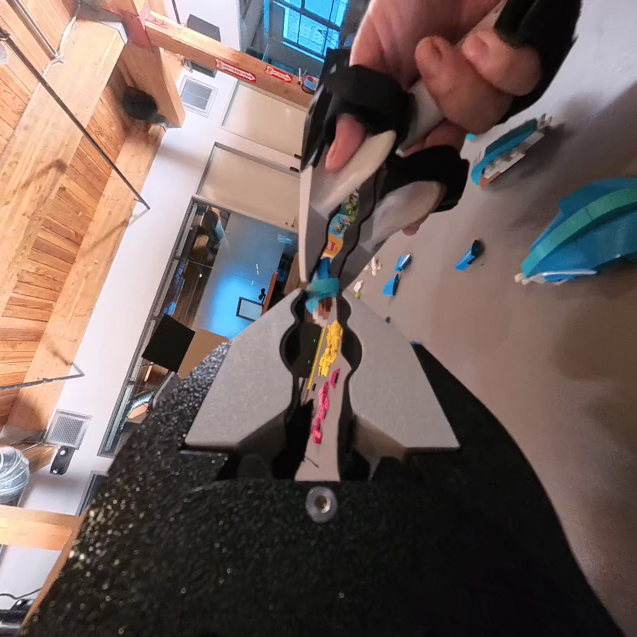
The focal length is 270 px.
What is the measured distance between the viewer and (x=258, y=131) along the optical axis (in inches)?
169.11

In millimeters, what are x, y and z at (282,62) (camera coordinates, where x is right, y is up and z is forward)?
(-626, 4413, 4602)

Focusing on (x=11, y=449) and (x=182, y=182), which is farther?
(x=182, y=182)

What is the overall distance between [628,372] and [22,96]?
13.381 ft

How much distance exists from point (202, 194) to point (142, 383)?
2.935 metres

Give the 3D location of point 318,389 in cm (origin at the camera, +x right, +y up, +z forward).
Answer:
(0.0, -13.3, 49.8)

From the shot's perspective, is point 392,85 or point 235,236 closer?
point 392,85

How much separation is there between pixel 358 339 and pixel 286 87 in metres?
3.929

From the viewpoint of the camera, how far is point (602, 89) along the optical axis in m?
0.127

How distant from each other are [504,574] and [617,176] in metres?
0.152

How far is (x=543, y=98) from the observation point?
0.532 ft

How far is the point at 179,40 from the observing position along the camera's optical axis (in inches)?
110.04

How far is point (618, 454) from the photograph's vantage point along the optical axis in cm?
8.6

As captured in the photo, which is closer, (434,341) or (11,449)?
(434,341)

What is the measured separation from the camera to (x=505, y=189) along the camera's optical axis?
0.561 ft

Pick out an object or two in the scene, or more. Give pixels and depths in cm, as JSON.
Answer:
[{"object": "blue brick", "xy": [324, 267], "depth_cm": 14.6}, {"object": "grey table", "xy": [482, 344], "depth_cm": 15.3}]

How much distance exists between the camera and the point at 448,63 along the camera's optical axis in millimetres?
116

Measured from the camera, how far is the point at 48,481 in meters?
3.217
